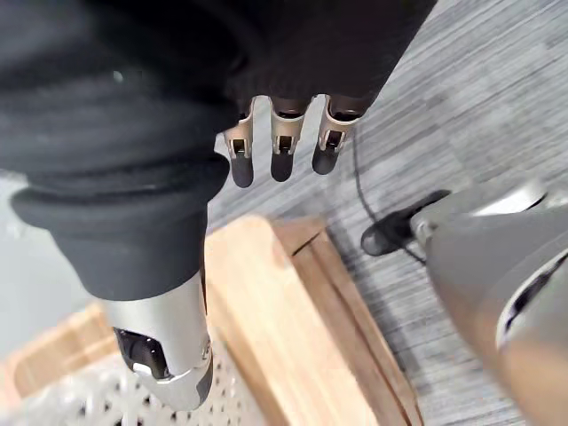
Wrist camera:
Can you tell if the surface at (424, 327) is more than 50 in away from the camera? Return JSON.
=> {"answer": false}
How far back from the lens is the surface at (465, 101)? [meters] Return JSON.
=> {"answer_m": 0.53}
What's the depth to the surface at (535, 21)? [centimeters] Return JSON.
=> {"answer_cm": 50}
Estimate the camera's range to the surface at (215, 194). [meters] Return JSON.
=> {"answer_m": 0.06}
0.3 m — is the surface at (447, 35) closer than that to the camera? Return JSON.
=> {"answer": false}
